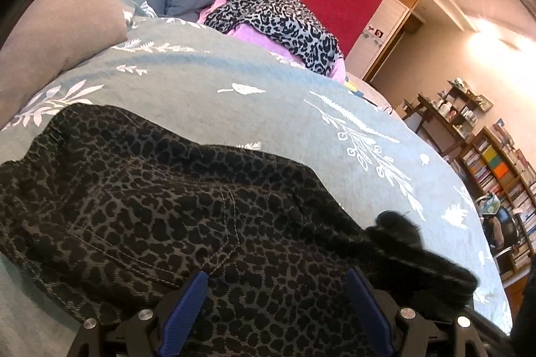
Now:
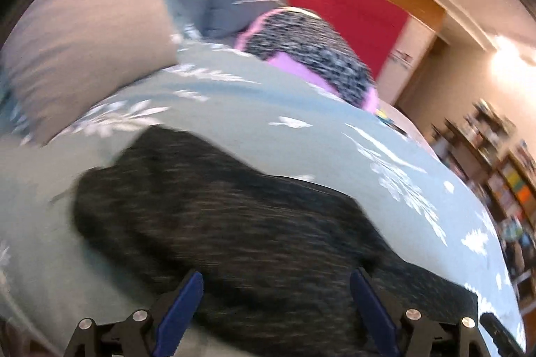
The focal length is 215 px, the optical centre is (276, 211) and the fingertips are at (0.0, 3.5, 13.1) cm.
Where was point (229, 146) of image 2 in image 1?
[164, 117]
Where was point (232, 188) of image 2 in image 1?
[154, 163]
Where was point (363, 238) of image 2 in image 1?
[320, 216]
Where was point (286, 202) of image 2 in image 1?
[221, 176]
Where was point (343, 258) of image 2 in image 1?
[296, 241]
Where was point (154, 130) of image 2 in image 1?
[71, 108]
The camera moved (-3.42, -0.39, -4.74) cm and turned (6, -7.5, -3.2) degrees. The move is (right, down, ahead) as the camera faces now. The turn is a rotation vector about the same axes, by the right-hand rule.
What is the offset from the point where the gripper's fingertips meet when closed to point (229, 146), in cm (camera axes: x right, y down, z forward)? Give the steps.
Same point in image 1: (164, 117)
Lens distortion: too large to triangulate
Estimated depth ≈ 29.4 cm
Right of the camera ≈ -6.8 cm
Down from the camera ≈ -9.5 cm
From the fingertips = (right, down, depth) - fingertips = (-6.8, -9.5, 29.4) - (0.0, 3.5, 13.1) = (-6.8, -13.0, 16.3) cm
Is that point where the fingertips would close? no
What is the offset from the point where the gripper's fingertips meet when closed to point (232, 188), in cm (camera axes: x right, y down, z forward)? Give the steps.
Same point in image 1: (154, 163)
Lens distortion: too large to triangulate
Estimated depth ≈ 21.3 cm
Right of the camera = (x - centre x) * depth / focal length = (232 - 276) * 21.3 / 215 = -4.4 cm
Down from the camera = (y - centre y) * depth / focal length = (188 - 211) * 21.3 / 215 = -2.3 cm
From the fingertips = (right, down, depth) - fingertips = (-4.4, -2.3, 21.3) - (0.0, 3.5, 13.1) = (-4.4, -5.8, 8.2) cm
Is that point where the fingertips would close? no
